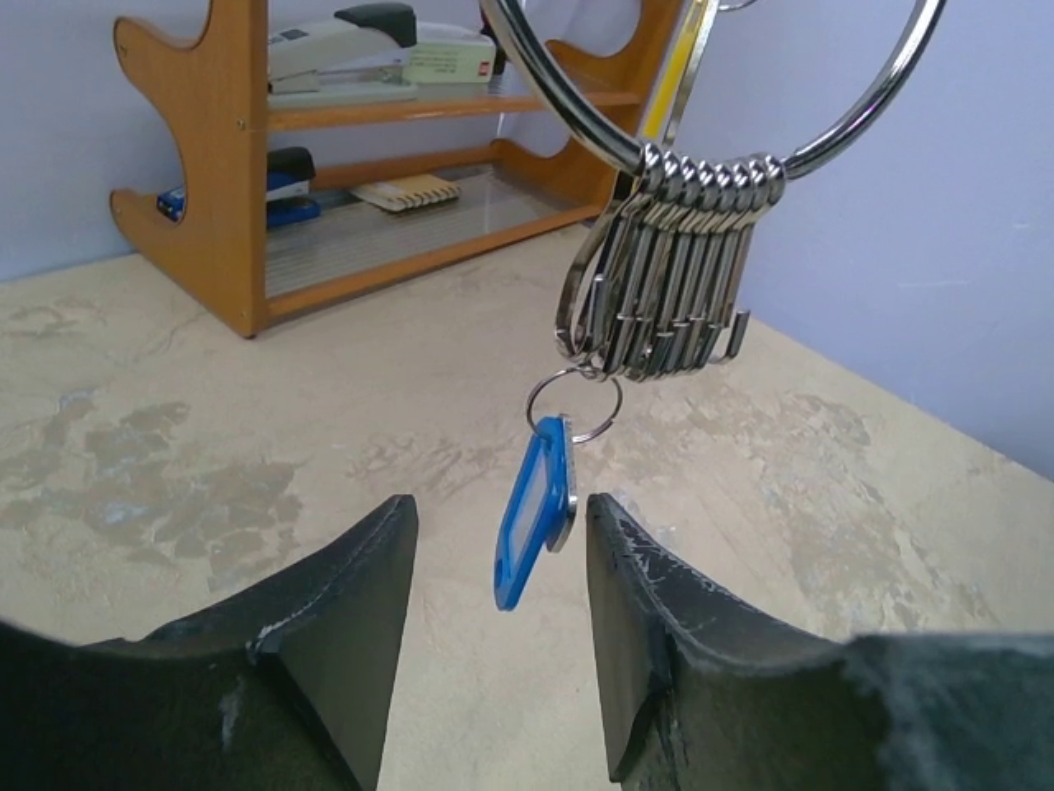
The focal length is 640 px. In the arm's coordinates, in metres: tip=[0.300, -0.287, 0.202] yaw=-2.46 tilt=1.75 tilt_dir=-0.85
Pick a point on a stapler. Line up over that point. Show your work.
Stapler: at (346, 58)
Going straight down, the gripper lands: below the image
Gap right in the image: about -0.124 m
Gap up in the image: about 0.387 m
Image right, in the arm's axes = (cos(yaw), sin(yaw)) = (cos(-2.46), sin(-2.46)) = (-0.777, -0.630)
Image up, in the arm's axes = (-sin(yaw), cos(yaw)) = (0.630, -0.777)
Move = gap right * image right + gap up * image up = -0.124 * (-0.777, -0.630) + 0.387 * (0.630, -0.777) = (0.340, -0.223) m
Goal = tip + move = (0.300, -0.287) + (0.340, -0.223) = (0.640, -0.510) m
Distance to move = sqrt(0.340^2 + (-0.223)^2) = 0.407 m
Lined up before the move (within 0.02 m)? 0.407 >= 0.02, so no
